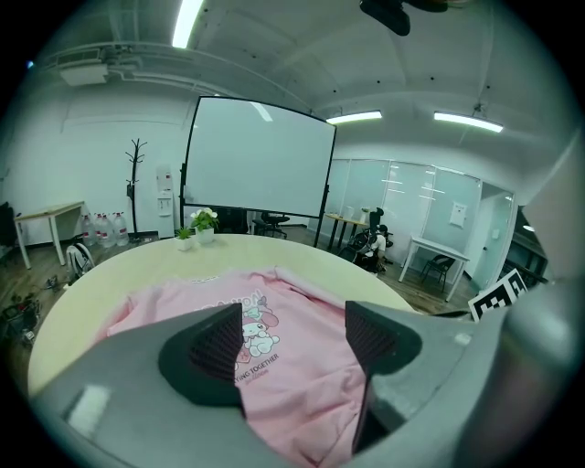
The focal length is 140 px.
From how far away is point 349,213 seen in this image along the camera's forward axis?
246.3cm

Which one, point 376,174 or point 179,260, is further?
point 376,174

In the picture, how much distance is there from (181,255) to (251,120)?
1.06m

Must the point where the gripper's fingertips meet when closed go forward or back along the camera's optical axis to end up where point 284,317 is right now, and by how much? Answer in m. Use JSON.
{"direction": "forward", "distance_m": 0.144}

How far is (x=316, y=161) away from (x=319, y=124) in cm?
33.8

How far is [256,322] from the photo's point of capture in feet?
0.77

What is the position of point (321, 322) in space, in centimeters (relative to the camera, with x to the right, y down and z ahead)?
(5.4, 17.2, 24.8)

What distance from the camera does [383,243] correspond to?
192.2cm

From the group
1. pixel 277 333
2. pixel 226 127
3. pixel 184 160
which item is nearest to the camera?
pixel 277 333

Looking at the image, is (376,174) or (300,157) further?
(376,174)

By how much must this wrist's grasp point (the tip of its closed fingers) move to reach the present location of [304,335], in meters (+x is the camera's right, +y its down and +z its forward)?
(0.011, 0.124, 0.108)

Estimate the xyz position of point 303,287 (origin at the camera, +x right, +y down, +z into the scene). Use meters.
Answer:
(0.021, 0.126, 0.329)

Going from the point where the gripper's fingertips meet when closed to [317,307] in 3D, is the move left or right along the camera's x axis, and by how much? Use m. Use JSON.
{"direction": "right", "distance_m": 0.043}

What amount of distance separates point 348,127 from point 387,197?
2432mm

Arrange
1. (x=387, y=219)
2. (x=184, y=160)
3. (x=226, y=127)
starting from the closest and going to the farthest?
(x=226, y=127), (x=184, y=160), (x=387, y=219)

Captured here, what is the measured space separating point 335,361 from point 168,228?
9.814ft

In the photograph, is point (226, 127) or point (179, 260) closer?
point (179, 260)

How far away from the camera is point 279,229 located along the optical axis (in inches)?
133.78

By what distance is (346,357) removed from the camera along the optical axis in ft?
0.55

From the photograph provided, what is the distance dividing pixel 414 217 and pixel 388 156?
1591 millimetres

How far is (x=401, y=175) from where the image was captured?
259.0 cm

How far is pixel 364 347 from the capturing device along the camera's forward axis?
6.4 centimetres

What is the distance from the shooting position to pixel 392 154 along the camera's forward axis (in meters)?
2.65

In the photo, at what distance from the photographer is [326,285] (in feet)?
1.32

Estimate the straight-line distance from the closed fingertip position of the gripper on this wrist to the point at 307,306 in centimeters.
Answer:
20.6

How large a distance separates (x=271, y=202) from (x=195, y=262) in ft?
2.74

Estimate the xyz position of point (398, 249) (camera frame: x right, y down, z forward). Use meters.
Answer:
(2.443, 0.314, 2.779)
